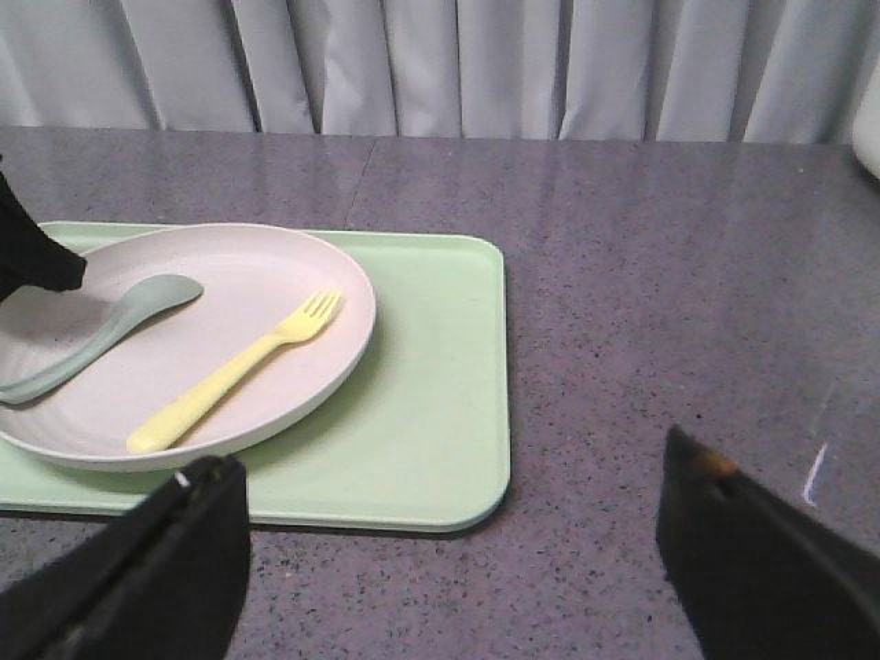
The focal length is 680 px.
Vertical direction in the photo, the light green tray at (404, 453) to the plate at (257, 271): up.
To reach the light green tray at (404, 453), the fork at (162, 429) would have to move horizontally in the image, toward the right.
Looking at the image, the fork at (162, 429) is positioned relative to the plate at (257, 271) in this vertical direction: down.
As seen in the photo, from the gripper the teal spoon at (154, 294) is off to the left.
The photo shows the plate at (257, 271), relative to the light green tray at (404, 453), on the left.
